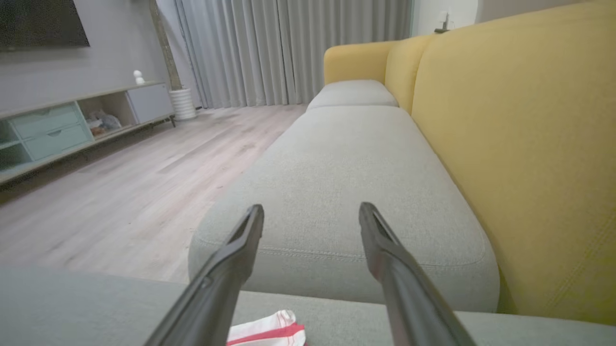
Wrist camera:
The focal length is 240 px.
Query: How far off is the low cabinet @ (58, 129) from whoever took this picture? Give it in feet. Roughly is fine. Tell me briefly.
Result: Approximately 5 ft.
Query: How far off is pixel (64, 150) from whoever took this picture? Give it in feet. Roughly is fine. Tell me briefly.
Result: Approximately 5 ft.
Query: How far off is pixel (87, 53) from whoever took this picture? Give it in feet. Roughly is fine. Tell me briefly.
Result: Approximately 7 ft.
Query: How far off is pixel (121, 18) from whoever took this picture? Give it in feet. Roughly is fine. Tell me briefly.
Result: Approximately 8 ft.
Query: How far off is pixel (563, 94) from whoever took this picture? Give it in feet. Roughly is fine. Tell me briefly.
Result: Approximately 1 ft.
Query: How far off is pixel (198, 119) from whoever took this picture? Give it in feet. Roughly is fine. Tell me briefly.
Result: Approximately 10 ft.
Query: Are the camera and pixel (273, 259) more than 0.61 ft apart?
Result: yep
